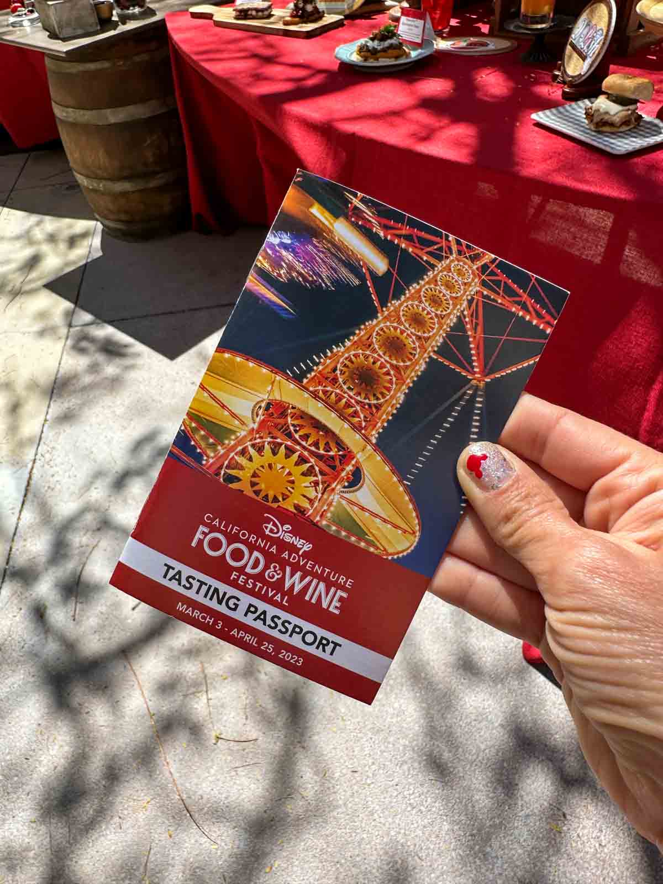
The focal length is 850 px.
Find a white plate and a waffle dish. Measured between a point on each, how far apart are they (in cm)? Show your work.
White plate: at (383, 63), depth ~ 213.3 cm
Waffle dish: at (382, 46), depth ~ 213.9 cm
Offset in the image plane ~ 4.5 cm
Depth offset = 213.9 - 213.3 = 0.6 cm
Distance = sqrt(offset in the image plane**2 + depth offset**2) = sqrt(4.5**2 + 0.6**2) = 4.5 cm
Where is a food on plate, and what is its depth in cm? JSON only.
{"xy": [619, 104], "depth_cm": 171.2}
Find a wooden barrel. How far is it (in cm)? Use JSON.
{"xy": [124, 132], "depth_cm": 318.2}
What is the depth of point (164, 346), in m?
2.93
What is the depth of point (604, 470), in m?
1.38
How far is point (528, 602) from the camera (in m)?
1.41
